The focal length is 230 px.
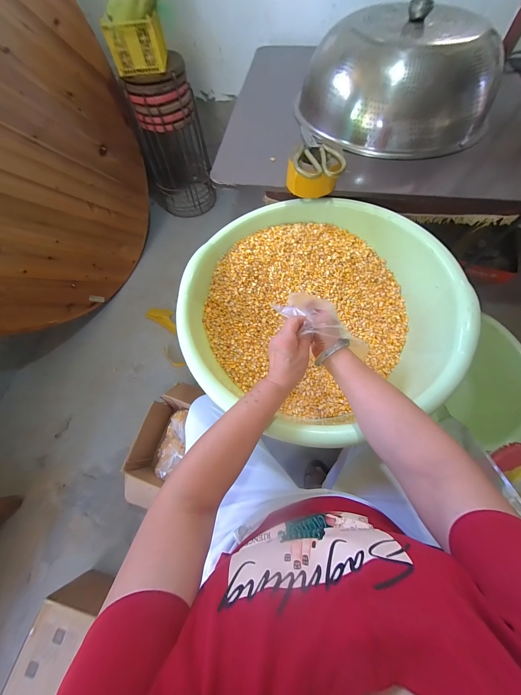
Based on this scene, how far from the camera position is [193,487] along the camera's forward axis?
26.8cm

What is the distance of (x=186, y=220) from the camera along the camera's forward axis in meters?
1.50

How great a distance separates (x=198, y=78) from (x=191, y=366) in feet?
5.16

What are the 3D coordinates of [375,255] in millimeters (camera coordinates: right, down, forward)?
(299, -239, 605)

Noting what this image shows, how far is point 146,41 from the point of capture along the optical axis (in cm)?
85.0

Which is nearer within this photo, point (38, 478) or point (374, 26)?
point (374, 26)

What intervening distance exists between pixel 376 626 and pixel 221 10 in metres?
1.80

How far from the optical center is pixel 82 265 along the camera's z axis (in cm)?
104.6

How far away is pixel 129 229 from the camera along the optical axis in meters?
1.23

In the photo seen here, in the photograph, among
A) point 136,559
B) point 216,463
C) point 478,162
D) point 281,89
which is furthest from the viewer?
point 478,162

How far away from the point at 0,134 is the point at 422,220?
132.0 cm

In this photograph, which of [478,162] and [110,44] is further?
[478,162]

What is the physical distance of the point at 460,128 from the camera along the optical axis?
623mm

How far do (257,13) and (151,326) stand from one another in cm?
138.0

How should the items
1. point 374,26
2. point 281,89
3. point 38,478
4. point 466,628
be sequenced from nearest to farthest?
point 466,628 → point 374,26 → point 281,89 → point 38,478

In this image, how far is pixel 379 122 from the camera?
26.10 inches

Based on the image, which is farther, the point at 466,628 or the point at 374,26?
the point at 374,26

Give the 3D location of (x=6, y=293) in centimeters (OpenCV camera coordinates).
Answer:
(-91.1, -19.2, 83.3)

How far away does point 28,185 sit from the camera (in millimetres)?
820

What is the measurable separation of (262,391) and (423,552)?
23.3cm

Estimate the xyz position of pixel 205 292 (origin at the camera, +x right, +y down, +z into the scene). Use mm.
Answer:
(-131, -132, 557)

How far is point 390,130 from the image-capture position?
0.67 metres

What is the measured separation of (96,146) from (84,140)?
53 mm
